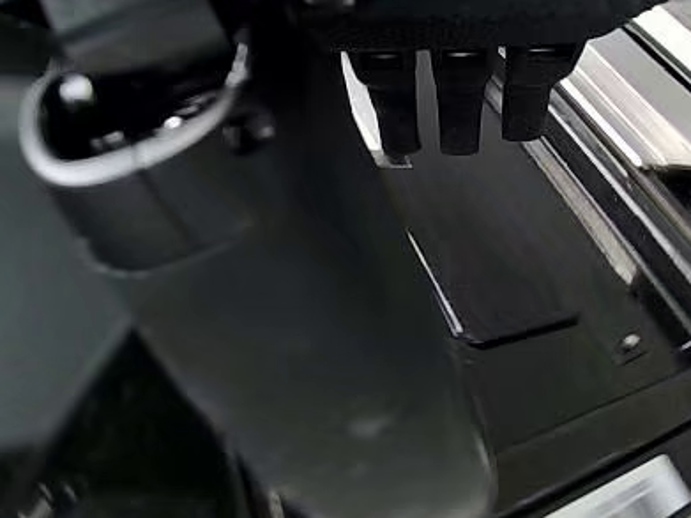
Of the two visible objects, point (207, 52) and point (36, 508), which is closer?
point (207, 52)

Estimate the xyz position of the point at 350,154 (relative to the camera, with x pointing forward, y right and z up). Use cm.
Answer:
(6.4, 0.1, 1.3)

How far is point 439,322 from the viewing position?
79mm

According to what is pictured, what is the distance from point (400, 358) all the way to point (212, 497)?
0.284ft

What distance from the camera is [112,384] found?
156 millimetres

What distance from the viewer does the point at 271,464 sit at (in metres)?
0.07

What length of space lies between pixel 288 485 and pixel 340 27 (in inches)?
2.30

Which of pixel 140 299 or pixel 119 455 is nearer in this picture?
pixel 140 299

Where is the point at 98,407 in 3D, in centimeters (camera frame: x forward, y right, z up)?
(15.4, -6.3, -3.8)

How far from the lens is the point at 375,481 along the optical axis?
3.02 inches

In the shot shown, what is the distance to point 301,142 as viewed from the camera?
0.06 metres

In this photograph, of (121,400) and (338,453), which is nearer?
(338,453)

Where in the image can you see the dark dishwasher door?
(554, 289)

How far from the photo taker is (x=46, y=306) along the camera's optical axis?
0.524 feet

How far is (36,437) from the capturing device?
14.9 cm

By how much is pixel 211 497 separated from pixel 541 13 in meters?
0.13

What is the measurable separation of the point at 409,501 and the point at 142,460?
0.311 ft

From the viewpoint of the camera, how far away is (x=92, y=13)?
0.05 metres
